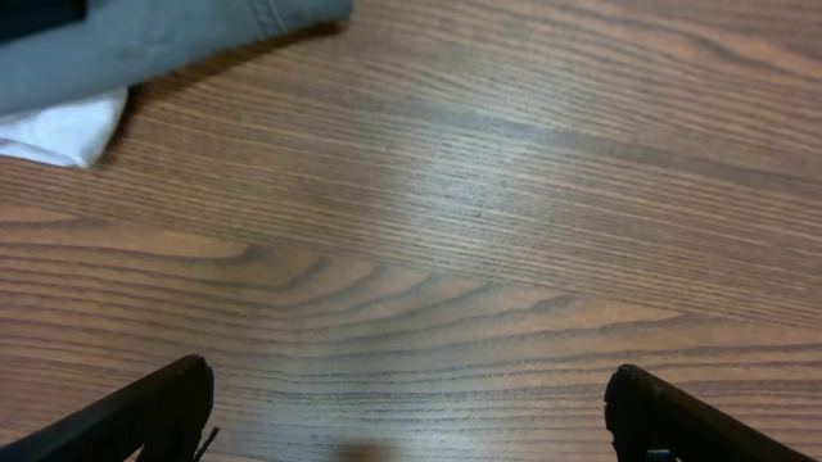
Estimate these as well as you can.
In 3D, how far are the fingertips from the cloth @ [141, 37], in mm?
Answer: Estimated at 179 millimetres.
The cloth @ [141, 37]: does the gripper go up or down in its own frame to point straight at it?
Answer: Go up.
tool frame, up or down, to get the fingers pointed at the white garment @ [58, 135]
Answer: It's up in the gripper's frame.
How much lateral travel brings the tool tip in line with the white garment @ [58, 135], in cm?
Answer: 15.9 centimetres to the left, roughly.
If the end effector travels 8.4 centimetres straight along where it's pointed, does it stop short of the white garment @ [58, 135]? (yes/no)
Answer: Yes
